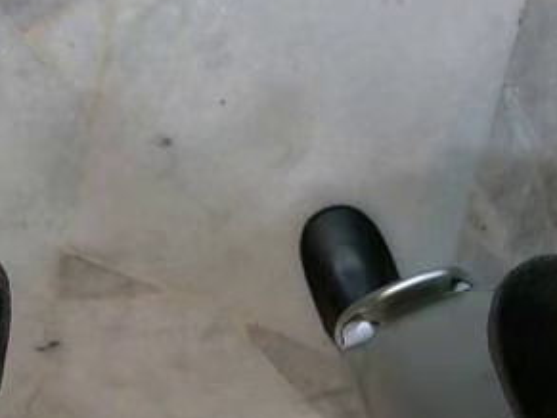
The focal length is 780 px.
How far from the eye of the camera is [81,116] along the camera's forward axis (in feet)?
2.024

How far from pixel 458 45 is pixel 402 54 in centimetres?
4.2

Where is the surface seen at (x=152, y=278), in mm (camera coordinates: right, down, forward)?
(-104, 58, 632)

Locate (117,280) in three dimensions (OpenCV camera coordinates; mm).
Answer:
(-133, 60, 633)

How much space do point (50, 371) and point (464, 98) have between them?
1.318 feet

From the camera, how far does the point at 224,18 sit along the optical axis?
1.994 ft

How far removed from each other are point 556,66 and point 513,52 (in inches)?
1.31

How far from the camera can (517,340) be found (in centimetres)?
9.9

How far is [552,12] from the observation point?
60.9 cm

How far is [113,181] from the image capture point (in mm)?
623

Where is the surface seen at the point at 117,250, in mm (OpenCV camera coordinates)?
(-132, 34, 630)

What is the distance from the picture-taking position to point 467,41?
0.611 m

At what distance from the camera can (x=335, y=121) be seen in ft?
2.024

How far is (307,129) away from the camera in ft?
2.026

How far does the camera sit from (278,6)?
23.88 inches

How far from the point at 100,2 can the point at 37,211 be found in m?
0.175

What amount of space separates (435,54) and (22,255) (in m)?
0.367

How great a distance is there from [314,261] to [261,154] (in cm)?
9.4
